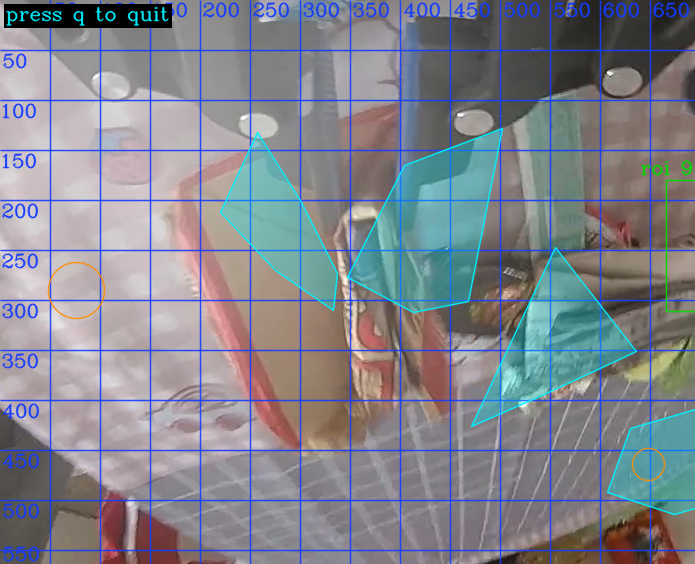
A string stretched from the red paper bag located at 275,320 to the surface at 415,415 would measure 21 cm.
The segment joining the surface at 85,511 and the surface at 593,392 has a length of 233 cm.
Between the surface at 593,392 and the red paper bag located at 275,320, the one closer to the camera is the red paper bag located at 275,320.
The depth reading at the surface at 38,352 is 20 cm.
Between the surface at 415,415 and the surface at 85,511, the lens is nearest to the surface at 415,415.
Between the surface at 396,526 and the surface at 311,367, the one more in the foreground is the surface at 311,367.
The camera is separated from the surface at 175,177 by 16 cm.
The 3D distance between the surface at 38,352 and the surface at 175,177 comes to 12 cm.
